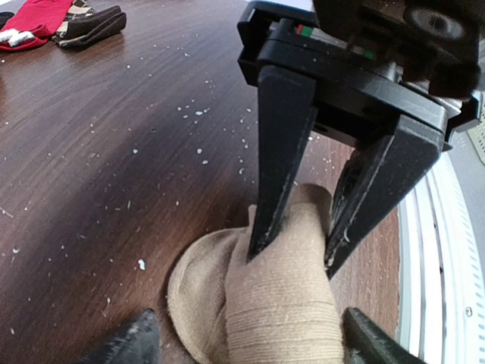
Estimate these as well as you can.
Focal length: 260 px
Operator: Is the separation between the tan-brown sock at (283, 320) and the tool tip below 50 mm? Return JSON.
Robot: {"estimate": true}
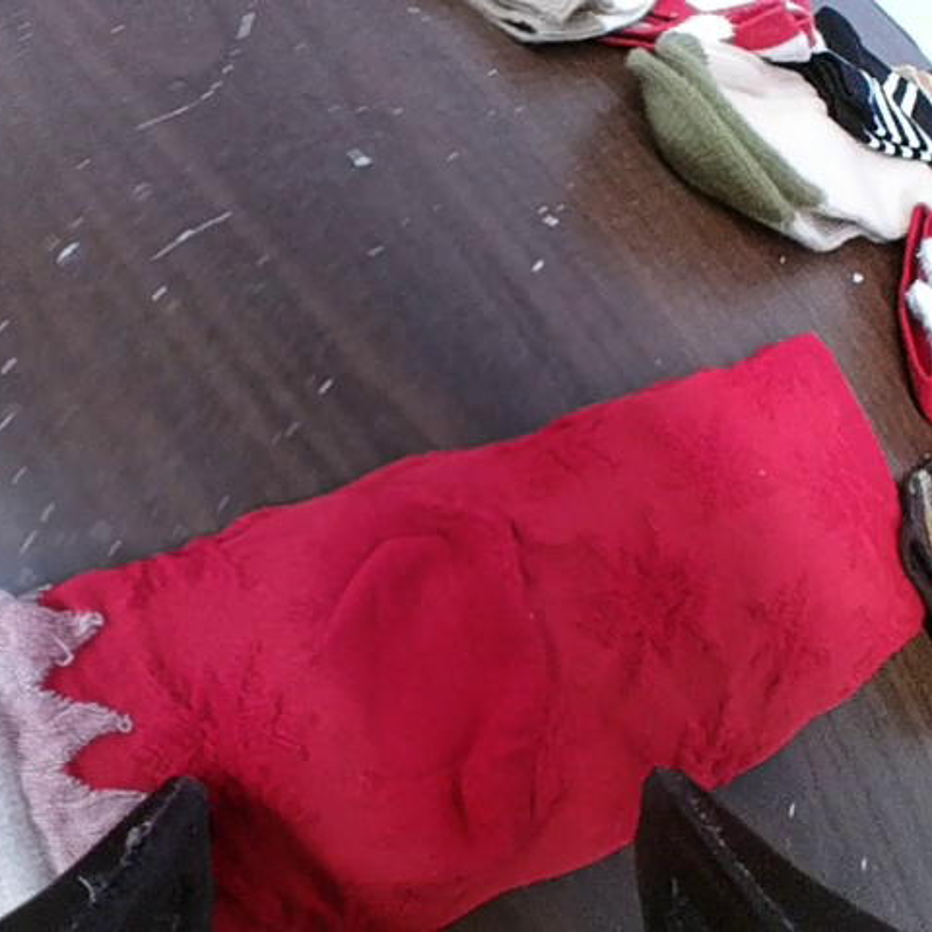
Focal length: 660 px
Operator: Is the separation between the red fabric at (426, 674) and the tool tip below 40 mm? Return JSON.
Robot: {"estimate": true}
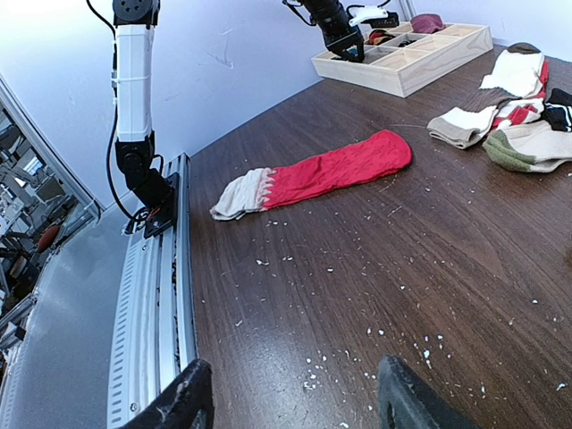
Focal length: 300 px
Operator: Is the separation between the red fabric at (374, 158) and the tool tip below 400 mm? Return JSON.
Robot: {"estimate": true}
